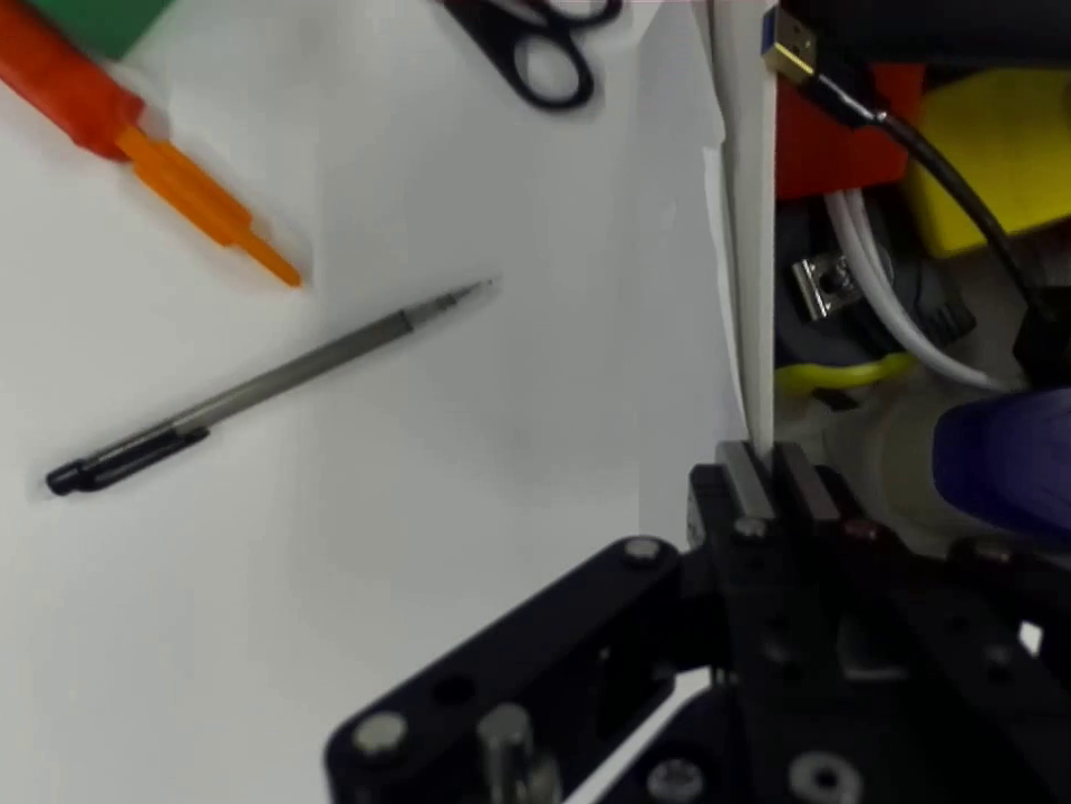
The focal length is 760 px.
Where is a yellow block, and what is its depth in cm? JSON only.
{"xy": [1009, 158], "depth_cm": 23.1}
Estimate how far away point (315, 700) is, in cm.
27.5
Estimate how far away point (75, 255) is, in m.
0.234
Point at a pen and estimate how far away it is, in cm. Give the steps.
Location: (276, 381)
Opposite edges: (50, 491), (461, 302)
Size in pixels = sqrt((461 - 50)^2 + (491 - 302)^2) = 452 px
Actual size ≈ 14.0 cm
Depth = focal length * actual size / size in pixels = 760 * 14.0 / 452 = 23.5 cm
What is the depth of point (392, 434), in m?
0.266
